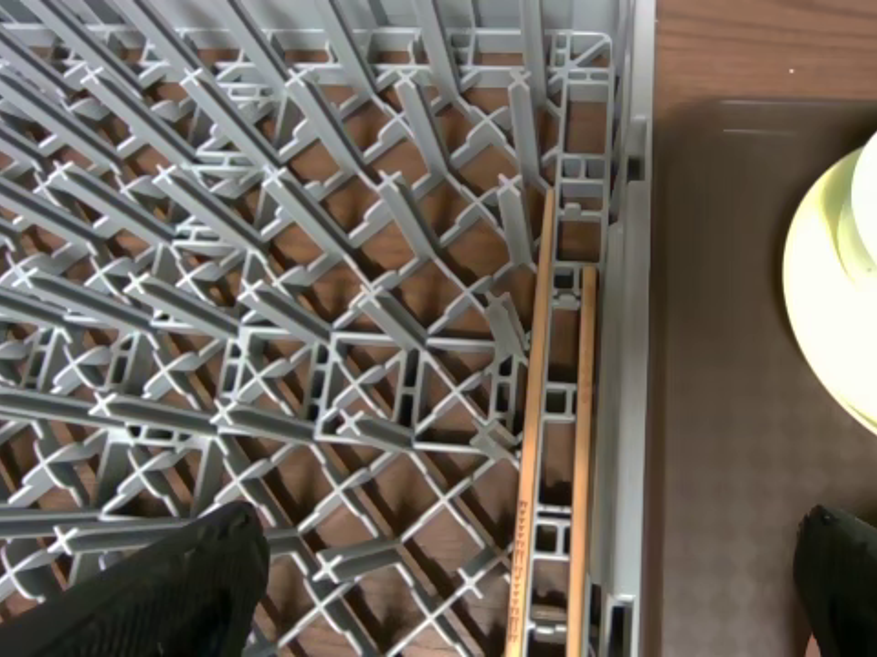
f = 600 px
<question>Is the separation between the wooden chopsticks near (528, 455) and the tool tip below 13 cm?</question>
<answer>No</answer>
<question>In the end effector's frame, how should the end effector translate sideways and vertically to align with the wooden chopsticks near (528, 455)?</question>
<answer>Right by 0.3 cm, down by 11.2 cm</answer>
